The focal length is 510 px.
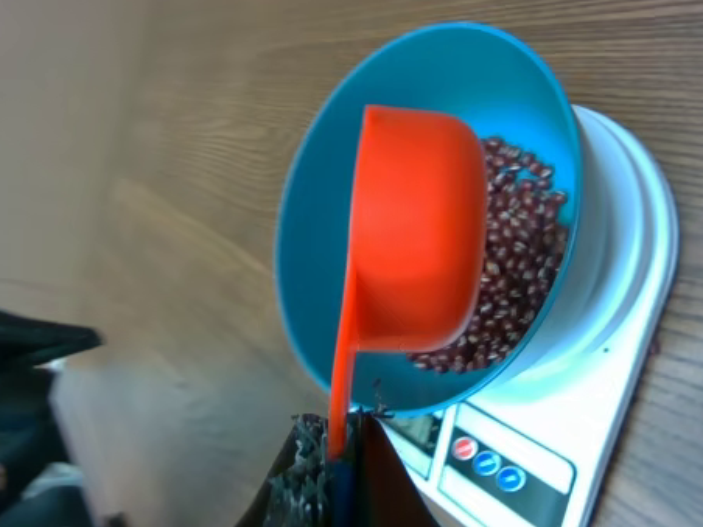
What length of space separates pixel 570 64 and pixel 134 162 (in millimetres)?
692

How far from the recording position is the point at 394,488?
6.5 cm

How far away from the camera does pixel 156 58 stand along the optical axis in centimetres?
80.6

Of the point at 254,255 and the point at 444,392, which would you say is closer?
the point at 444,392

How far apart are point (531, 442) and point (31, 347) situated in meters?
0.257

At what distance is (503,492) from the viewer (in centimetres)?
24.7

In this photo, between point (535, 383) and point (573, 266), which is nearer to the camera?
point (573, 266)

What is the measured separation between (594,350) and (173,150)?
61.2cm

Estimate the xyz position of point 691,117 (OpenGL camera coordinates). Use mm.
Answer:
(156, 67, -229)

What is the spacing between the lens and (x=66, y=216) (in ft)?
2.764

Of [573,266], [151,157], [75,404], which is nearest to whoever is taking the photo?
[573,266]

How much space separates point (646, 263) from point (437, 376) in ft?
0.337

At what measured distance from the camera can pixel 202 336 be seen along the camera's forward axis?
0.531 m

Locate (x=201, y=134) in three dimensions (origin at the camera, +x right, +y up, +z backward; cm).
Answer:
(-18.6, 16.0, -62.4)

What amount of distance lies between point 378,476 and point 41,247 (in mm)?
927

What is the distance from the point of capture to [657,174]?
21.4 centimetres

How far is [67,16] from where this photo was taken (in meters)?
0.735

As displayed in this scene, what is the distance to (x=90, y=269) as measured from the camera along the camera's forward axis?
865 mm

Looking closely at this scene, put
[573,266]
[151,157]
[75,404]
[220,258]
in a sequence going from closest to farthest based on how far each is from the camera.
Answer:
[573,266] → [220,258] → [151,157] → [75,404]

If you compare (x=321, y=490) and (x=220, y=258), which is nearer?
(x=321, y=490)

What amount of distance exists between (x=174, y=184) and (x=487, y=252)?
52.0cm

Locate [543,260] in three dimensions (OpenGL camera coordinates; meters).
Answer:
(0.085, 0.001, -0.223)

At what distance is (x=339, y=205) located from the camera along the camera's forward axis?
292 mm
